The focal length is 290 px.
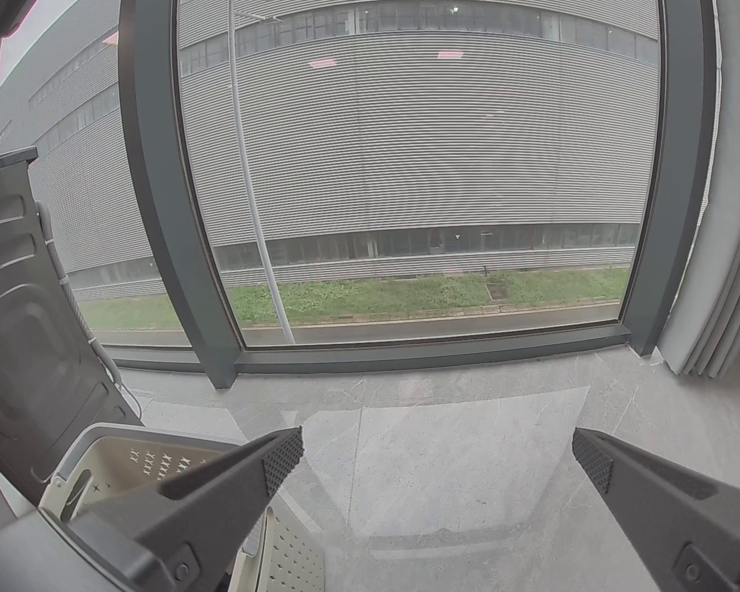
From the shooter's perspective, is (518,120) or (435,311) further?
(435,311)

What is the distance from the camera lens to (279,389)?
0.92 metres

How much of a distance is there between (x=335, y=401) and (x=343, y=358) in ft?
0.50

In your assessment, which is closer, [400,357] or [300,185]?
[300,185]

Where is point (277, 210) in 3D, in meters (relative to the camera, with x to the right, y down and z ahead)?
(-0.269, -0.241, 0.810)

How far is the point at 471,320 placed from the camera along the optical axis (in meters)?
0.92

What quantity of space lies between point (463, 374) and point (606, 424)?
446 mm

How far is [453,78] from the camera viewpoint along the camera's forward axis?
23.28 inches

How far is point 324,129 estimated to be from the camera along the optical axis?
2.273 ft

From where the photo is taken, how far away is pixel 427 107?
0.64 metres

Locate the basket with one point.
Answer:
(136, 466)

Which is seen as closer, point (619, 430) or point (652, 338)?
point (619, 430)

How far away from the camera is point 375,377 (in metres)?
0.92

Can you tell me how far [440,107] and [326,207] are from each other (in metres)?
0.40

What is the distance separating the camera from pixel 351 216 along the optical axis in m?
0.80

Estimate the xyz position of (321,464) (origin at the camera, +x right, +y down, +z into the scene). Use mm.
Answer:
(-130, 411, 664)

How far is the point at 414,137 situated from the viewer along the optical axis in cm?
67.6

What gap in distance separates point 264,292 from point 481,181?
74.7 centimetres
